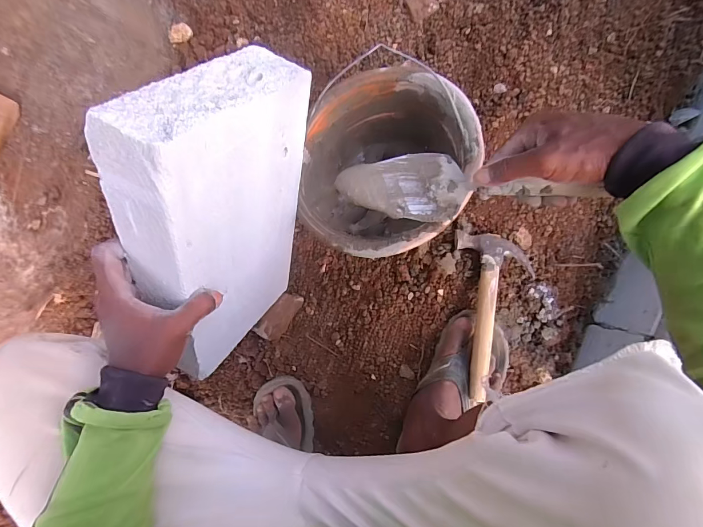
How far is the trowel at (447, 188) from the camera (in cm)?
39.2
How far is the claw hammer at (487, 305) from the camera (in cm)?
55.6
